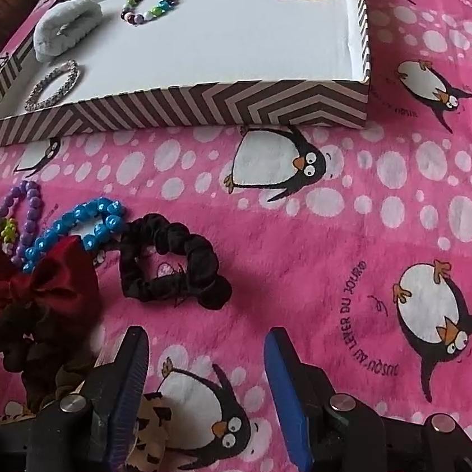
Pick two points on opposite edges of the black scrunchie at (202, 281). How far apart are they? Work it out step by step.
Physical span: about 3.5 cm
Edge pixels: (172, 297), (181, 223)
Span in pixels = sqrt((181 - 172)^2 + (297 - 223)^2) = 75 px
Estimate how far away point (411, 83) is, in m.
0.17
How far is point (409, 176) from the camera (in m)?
0.15
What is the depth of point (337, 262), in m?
0.15
